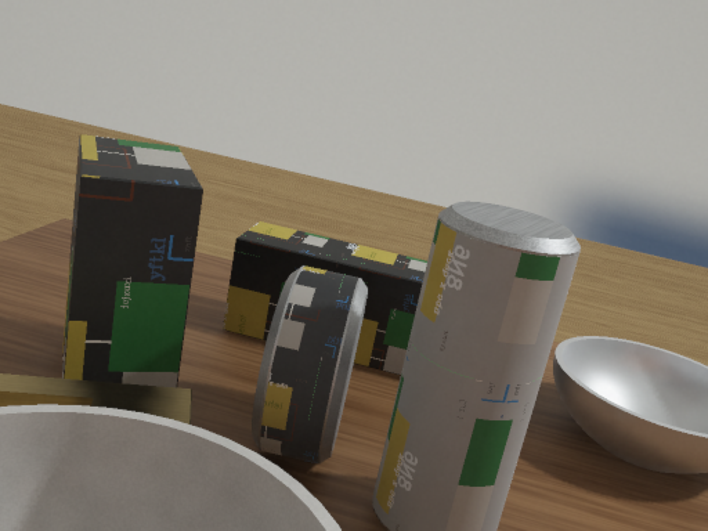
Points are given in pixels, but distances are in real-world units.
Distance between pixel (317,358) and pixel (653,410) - 9.9 in
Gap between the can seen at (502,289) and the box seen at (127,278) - 4.0 in
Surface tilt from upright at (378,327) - 0 degrees
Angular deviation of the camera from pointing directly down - 72 degrees
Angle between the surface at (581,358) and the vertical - 21 degrees
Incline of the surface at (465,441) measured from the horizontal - 90 degrees
